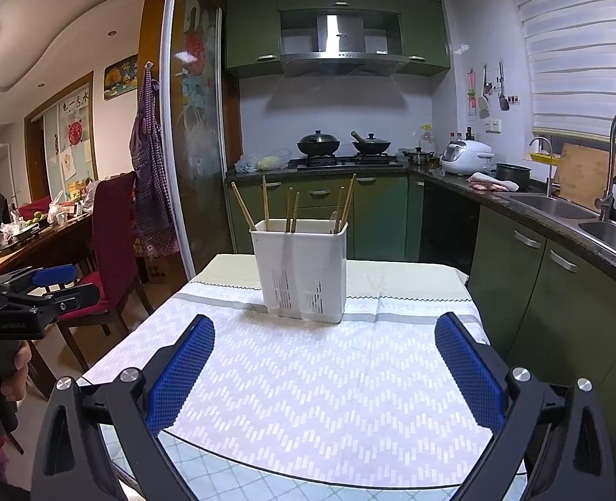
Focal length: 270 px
Operator: Which one's further back, the holder at pixel (x=302, y=270) or the red chair at pixel (x=114, y=234)? Return JSON.
Robot: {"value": "red chair"}
Operator: The point at (x=224, y=463) or the white patterned cloth at pixel (x=324, y=384), which one's closer? Return JSON.
Robot: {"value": "point at (x=224, y=463)"}
Operator: What's the camera depth reading for the point at (x=170, y=193), in metres? Return JSON.
Robot: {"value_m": 1.080}
Operator: Along the viewing direction, how far away is the point at (x=189, y=153), in metres? Return JSON.
Robot: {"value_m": 1.264}
Operator: In three-dimensional space, how far apart are the red chair at pixel (x=114, y=234) and the white patterned cloth at pixel (x=324, y=384), in metres? Return JSON.
Robot: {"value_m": 1.208}
